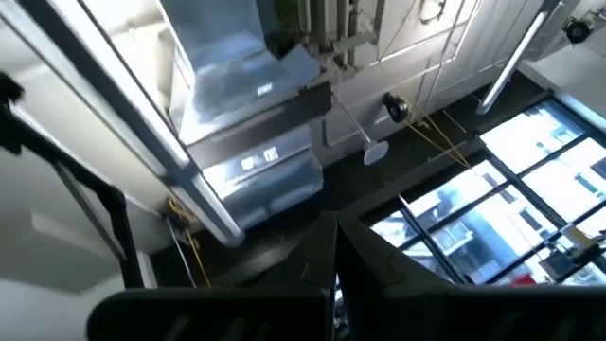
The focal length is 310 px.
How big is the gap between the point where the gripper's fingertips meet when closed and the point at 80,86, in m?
1.141

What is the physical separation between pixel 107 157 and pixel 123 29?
0.988m

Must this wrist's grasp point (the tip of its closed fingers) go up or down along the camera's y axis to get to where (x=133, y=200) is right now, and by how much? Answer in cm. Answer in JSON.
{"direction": "down", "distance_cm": 20.2}

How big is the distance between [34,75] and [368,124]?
266.7 cm

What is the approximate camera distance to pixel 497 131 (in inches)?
141.16

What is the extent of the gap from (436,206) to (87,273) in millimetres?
3376

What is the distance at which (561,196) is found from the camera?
3.170 meters

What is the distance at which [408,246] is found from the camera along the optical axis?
3.172 metres

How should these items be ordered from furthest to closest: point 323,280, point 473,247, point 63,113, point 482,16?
1. point 473,247
2. point 482,16
3. point 63,113
4. point 323,280

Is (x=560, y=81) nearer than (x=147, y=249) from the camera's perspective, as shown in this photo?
No

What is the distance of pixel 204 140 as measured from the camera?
2036mm

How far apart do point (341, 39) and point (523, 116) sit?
2.897 metres

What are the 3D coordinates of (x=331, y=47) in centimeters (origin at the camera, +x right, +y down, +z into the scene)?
(16.4, -79.3, 193.8)

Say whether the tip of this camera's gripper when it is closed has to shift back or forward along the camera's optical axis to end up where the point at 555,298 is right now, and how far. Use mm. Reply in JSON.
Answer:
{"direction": "back", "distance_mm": 75}

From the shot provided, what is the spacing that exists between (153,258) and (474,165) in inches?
142.39

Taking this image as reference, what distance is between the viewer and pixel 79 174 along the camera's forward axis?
0.789m

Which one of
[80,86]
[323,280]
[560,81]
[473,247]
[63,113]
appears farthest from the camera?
[560,81]

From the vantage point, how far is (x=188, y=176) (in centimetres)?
163.4

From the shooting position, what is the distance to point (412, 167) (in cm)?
339.9

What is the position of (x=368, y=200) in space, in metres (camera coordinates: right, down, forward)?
(0.668, 0.287, 3.268)

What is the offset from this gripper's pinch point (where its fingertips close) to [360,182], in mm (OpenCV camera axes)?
(583, 80, 3250)

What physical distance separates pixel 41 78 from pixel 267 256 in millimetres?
2207

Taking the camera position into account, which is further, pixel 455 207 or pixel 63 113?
pixel 455 207

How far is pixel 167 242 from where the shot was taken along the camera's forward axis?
315.0 cm

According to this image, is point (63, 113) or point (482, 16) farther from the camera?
point (482, 16)

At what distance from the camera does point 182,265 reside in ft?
10.059

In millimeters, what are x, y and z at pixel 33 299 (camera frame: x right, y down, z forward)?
(-1951, 905, 2179)
